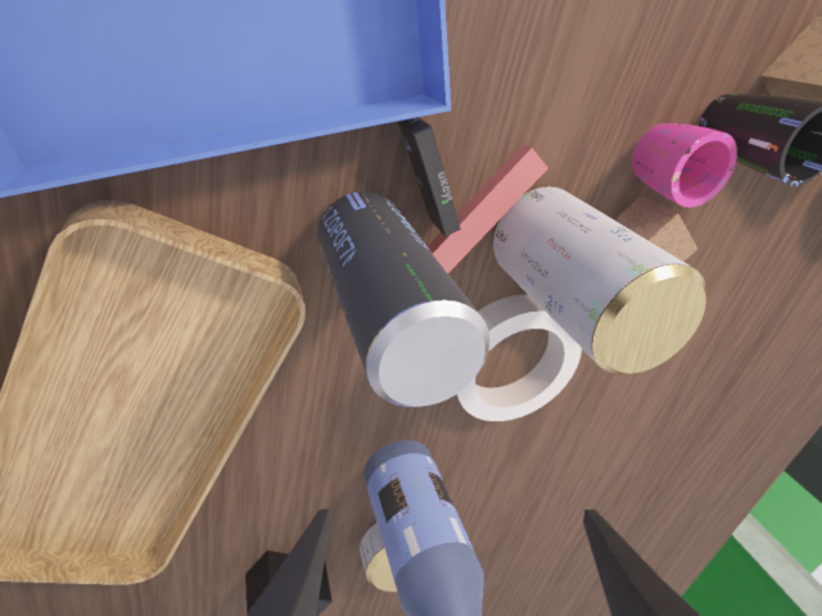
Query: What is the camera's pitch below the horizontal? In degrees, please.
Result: 53°
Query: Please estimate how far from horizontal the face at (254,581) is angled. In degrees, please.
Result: 90°
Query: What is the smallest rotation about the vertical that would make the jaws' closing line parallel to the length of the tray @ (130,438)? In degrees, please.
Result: 57°
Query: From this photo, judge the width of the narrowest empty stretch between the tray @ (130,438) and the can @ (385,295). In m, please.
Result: 0.021m
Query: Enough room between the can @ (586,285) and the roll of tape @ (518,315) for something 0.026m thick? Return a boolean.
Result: False
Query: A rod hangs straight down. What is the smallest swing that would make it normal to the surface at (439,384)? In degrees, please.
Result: 0°
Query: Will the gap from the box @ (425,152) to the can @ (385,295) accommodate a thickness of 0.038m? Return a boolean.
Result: False
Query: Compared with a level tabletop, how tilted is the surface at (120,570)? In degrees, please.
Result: 90°
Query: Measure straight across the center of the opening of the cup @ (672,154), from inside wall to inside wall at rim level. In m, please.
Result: 0.037m
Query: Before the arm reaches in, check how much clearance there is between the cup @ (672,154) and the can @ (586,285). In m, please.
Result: 0.043m
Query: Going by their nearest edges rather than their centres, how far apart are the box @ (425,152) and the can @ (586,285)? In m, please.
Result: 0.037m
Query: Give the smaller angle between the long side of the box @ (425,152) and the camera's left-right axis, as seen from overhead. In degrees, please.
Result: 71°
